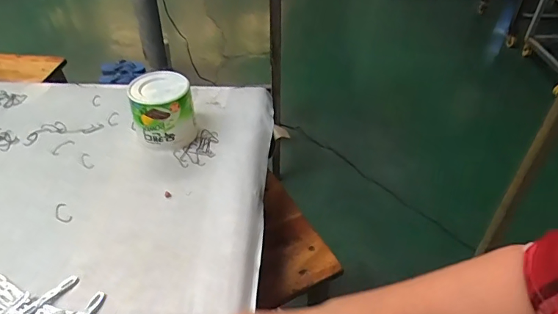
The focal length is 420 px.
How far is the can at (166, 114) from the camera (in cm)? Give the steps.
Edge pixels: (163, 70), (163, 149)
Actual size ≈ 12.7 cm
Size in pixels = 149 − 70 = 79 px
Depth = focal length × actual size / size in pixels = 420 × 12.7 / 79 = 67.5 cm
